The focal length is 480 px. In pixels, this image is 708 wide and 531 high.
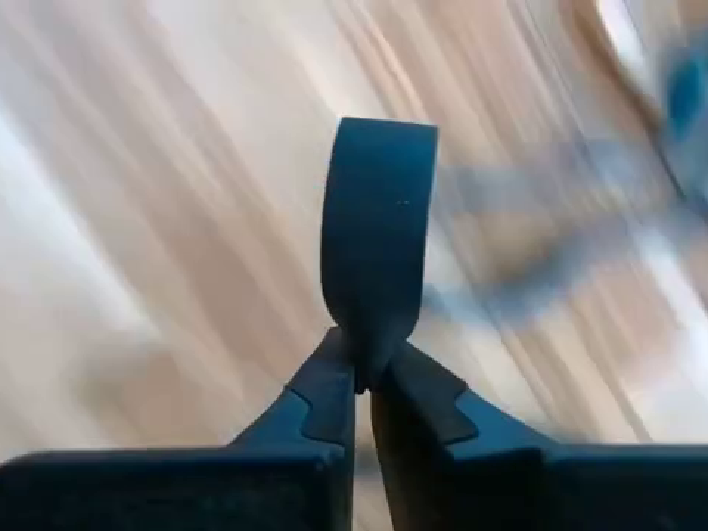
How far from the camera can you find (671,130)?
18.2 centimetres

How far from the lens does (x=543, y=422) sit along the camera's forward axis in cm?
18.2

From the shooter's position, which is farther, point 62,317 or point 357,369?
point 62,317

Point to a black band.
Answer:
(379,235)

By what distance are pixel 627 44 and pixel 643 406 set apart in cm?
13.3

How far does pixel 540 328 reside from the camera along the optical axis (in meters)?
0.18

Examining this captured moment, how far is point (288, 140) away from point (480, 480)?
130 millimetres

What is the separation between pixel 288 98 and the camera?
0.16 metres

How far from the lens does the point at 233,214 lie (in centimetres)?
15.5

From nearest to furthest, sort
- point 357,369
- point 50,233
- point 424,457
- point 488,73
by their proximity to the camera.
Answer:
point 424,457, point 357,369, point 50,233, point 488,73

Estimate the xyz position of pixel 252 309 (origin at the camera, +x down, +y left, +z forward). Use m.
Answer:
(0.015, 0.034, 0.158)

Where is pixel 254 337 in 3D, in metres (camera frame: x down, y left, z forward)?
(0.024, 0.034, 0.159)

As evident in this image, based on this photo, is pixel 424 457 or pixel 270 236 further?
pixel 270 236

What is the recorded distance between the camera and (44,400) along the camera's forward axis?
0.481ft

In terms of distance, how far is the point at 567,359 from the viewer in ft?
0.60

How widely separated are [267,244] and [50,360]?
7.9cm

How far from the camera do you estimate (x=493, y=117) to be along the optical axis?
17.1 centimetres
